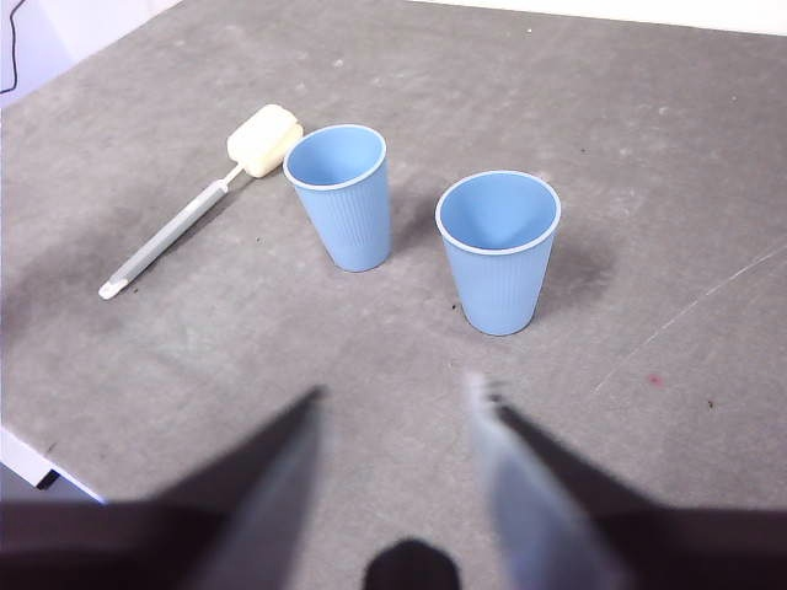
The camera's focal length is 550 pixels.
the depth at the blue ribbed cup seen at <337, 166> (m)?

0.478 m or so.

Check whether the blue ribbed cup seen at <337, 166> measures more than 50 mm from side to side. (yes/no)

yes

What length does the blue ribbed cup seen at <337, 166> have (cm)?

That's around 12.1 cm.

